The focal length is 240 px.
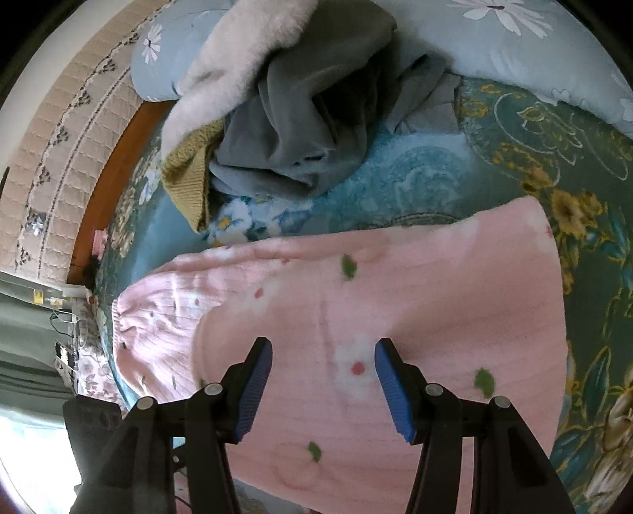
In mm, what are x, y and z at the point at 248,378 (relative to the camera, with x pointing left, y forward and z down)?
(26, 81, 37)

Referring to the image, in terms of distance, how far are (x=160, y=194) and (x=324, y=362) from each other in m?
0.54

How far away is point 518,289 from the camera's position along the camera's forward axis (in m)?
0.10

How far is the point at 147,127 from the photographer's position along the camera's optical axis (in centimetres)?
65.2

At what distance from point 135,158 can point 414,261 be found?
1068 millimetres

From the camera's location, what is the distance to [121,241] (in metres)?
0.56

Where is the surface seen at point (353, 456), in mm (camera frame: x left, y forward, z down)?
(-21, 122, 114)

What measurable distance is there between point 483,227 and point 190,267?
0.32 metres

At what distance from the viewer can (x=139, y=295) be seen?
0.32 metres

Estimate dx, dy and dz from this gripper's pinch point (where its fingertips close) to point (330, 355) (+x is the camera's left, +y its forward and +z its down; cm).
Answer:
(-0.5, 1.7, 1.3)

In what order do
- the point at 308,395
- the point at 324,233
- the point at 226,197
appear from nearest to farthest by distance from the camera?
1. the point at 308,395
2. the point at 324,233
3. the point at 226,197

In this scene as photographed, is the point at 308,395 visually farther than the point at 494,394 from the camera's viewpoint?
Yes

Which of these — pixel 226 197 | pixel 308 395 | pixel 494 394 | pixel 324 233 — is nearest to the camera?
pixel 494 394

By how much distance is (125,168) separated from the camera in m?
0.66

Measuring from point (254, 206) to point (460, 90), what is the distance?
28.1cm

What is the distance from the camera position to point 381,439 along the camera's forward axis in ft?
0.39

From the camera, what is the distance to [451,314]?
0.12m

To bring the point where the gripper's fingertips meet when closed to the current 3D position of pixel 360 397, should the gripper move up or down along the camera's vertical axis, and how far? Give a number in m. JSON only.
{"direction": "down", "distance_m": 0.036}

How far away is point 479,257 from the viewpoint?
0.12 metres

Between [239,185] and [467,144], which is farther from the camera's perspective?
[239,185]

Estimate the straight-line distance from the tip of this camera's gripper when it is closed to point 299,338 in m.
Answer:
0.03

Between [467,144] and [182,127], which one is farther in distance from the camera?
[182,127]

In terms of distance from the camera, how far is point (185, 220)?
359mm

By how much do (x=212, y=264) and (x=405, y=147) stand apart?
24.4 centimetres

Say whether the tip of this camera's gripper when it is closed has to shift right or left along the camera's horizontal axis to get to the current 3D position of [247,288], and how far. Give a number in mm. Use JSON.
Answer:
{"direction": "left", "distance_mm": 64}

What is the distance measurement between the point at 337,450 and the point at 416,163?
23.6cm

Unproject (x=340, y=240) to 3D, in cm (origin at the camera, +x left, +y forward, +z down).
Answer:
(-1.6, 19.0, -2.8)
